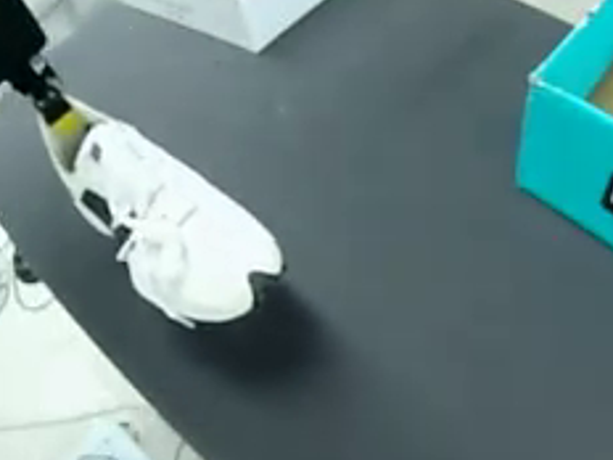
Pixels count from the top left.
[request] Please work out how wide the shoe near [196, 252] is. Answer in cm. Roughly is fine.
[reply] Around 10 cm
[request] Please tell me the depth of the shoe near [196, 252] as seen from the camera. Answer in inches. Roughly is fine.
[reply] Around 17 in
